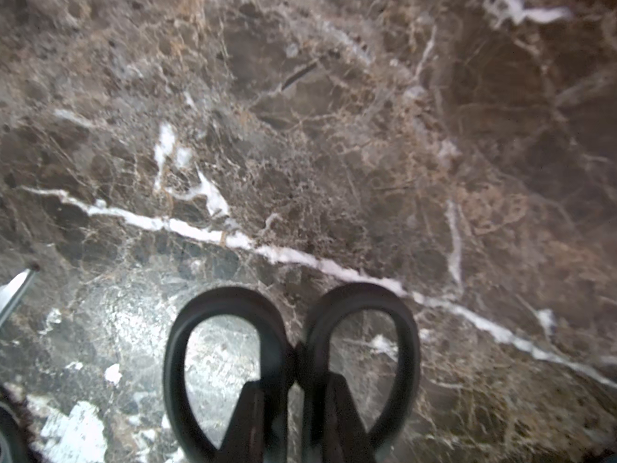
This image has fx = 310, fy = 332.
[request] I want the one farther from the camera, the surface at x=236, y=115 or the surface at x=483, y=450.
[reply] The surface at x=483, y=450
[request] Judging from the image, how far is the surface at x=526, y=408 from the surface at x=530, y=449 in millimetres?
[reply] 20 millimetres
[request] I'd like the distance from the camera to the surface at x=149, y=211. I need it in millimetres.
[reply] 134 millimetres
[request] Are the camera and the surface at x=26, y=183 less than 60 millimetres apart?
[reply] No
[request] How far does the surface at x=483, y=450 sit from the surface at x=26, y=183 in millimetres?
[reply] 239 millimetres
[request] Is the surface at x=526, y=408 or the surface at x=226, y=196 the nearer one?
[reply] The surface at x=226, y=196
[request] What's the range from the camera to the surface at x=530, y=449 in millimetres?
[reply] 159 millimetres
[request] If you stretched a string from the surface at x=149, y=211 straight to the surface at x=236, y=115, how long would it be in millimetres?
[reply] 55 millimetres
